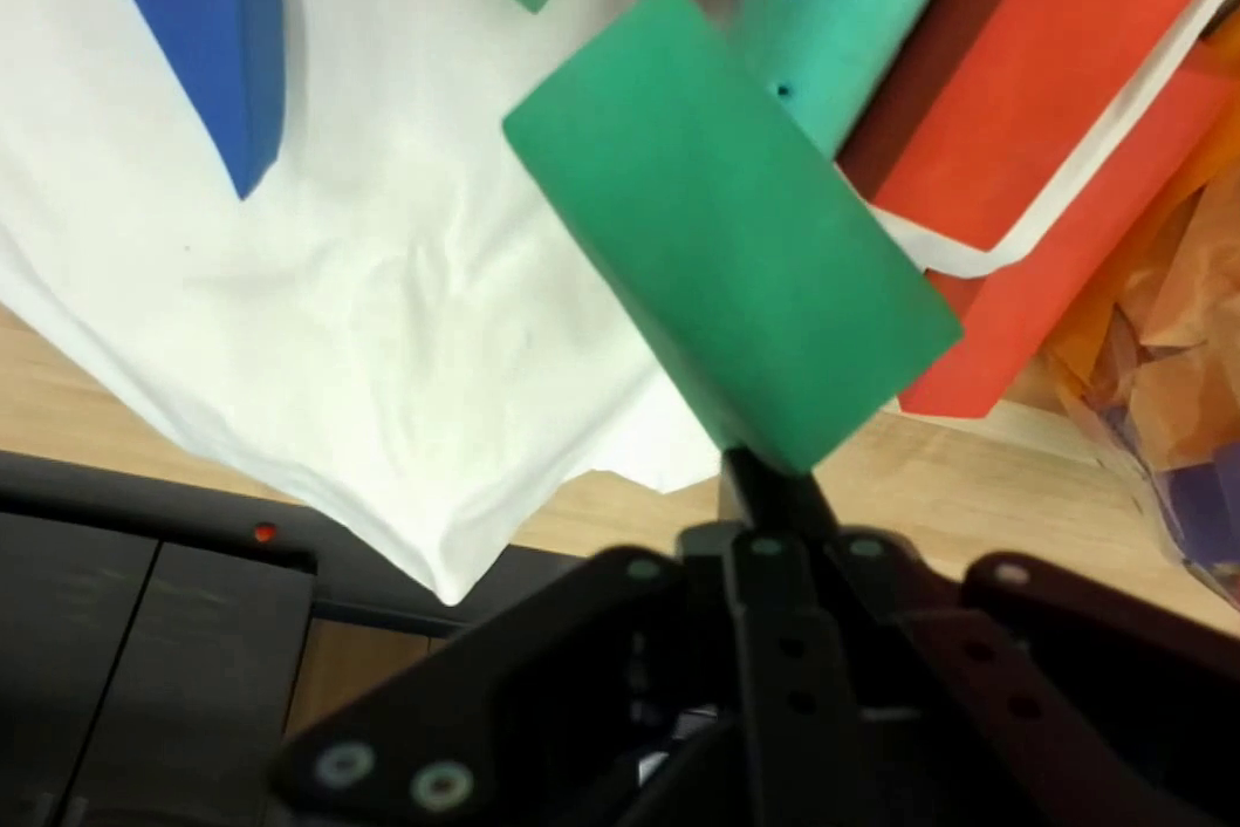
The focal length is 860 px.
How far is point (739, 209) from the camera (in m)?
0.142
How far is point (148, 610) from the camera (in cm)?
202.1
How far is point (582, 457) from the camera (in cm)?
37.7
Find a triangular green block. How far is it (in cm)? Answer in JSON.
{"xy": [732, 226], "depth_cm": 14.2}
